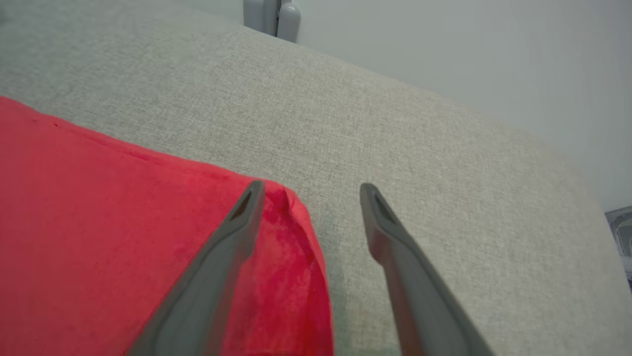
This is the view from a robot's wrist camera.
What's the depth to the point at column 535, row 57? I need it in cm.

38.6

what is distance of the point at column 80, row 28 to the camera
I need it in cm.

16.5

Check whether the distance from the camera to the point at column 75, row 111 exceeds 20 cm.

Nope

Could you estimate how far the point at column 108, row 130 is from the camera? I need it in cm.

13.2

